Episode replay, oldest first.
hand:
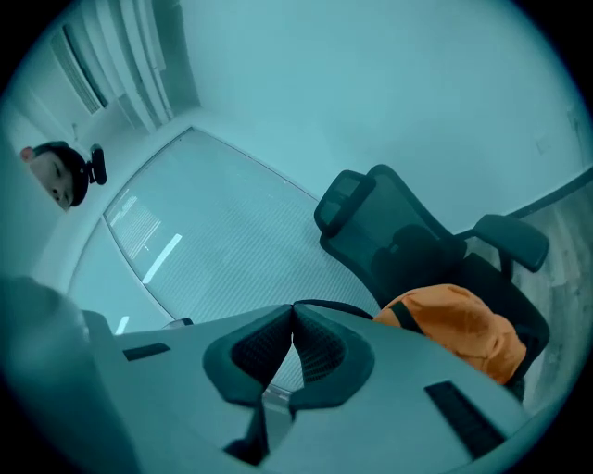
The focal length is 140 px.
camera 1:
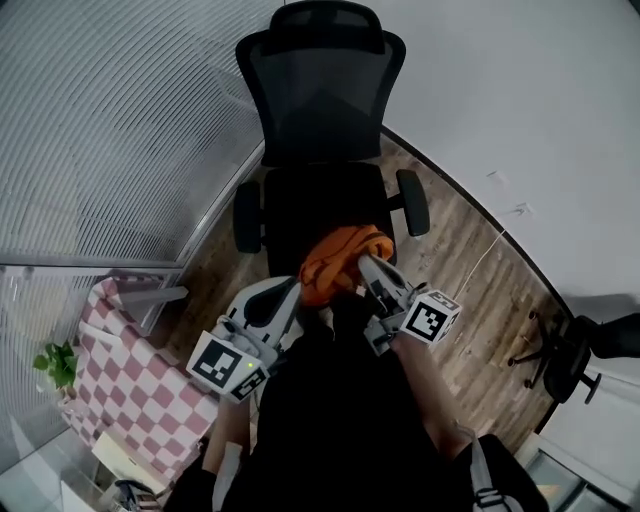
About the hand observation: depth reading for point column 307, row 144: 706 mm
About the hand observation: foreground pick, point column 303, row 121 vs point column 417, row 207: Point column 417, row 207
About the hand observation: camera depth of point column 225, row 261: 713 mm
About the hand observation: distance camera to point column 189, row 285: 628 mm
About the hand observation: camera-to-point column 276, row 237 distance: 815 mm
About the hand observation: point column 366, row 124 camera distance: 484 mm
